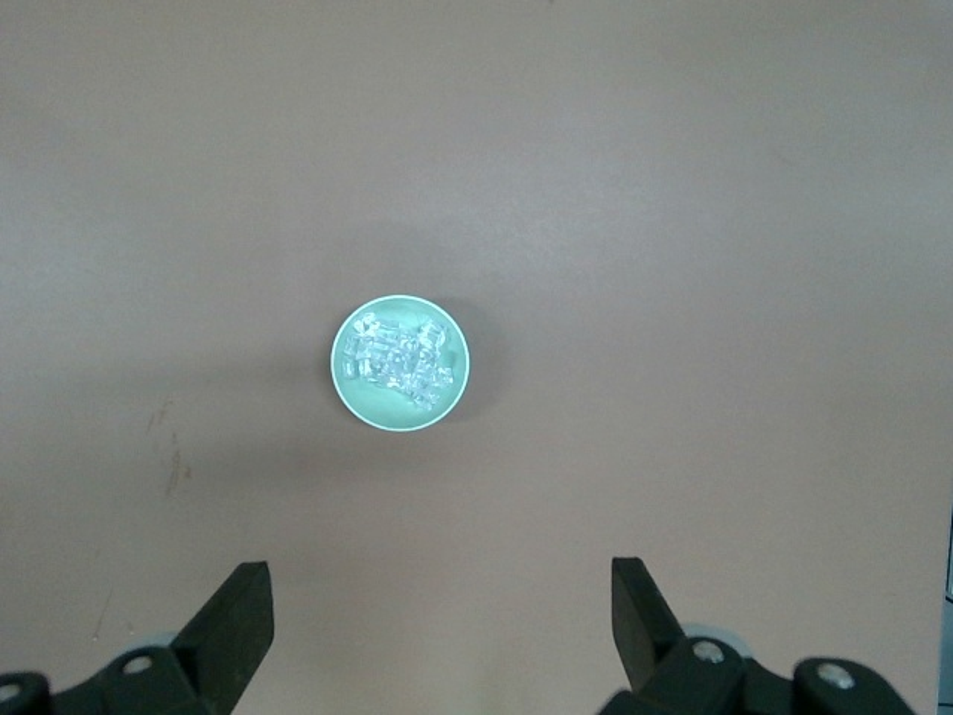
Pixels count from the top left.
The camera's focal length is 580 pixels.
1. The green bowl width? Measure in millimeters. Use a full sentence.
The real-world width of the green bowl is close to 136 millimeters.
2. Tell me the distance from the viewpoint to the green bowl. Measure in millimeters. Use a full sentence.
Seen from the camera, the green bowl lies at a depth of 592 millimeters.
